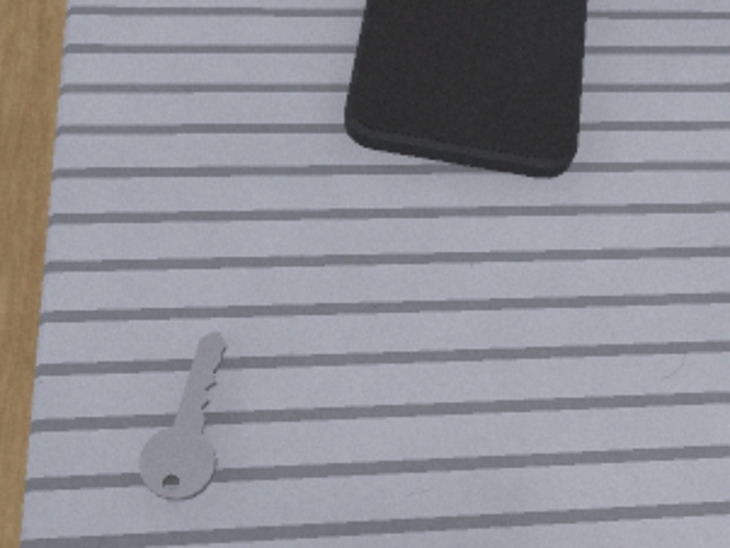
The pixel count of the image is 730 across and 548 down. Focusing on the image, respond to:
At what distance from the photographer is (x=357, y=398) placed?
202 mm

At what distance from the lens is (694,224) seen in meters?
0.236

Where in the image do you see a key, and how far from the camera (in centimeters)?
[185,437], 19.1 centimeters

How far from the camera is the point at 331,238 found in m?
0.225

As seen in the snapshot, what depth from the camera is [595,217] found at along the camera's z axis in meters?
0.234

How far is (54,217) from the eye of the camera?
8.74 inches

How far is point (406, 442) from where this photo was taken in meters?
0.197
